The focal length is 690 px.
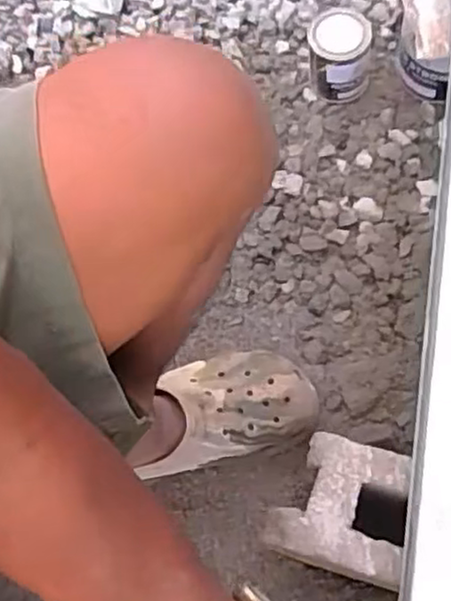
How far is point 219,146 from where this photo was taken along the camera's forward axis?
0.361m

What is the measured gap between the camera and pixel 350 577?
663mm

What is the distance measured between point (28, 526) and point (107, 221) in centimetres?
15.0

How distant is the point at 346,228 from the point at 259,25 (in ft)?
1.042

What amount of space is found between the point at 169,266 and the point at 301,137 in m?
0.530

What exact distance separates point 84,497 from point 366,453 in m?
0.282

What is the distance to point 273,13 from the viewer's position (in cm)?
94.1

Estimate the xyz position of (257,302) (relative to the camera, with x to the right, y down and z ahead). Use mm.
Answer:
(39, 3, 808)

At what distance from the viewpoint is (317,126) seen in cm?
85.8

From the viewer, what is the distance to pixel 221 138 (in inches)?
14.18

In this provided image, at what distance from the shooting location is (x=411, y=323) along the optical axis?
77.2 centimetres

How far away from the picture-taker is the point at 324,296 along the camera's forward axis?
802 mm

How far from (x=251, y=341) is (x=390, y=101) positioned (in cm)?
34.6

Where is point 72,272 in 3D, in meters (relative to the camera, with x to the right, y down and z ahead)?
(-0.078, -0.014, 0.370)

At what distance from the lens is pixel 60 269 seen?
0.369m

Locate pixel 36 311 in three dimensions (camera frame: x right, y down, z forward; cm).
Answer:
(-9.8, 0.7, 37.7)

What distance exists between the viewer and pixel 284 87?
0.884m
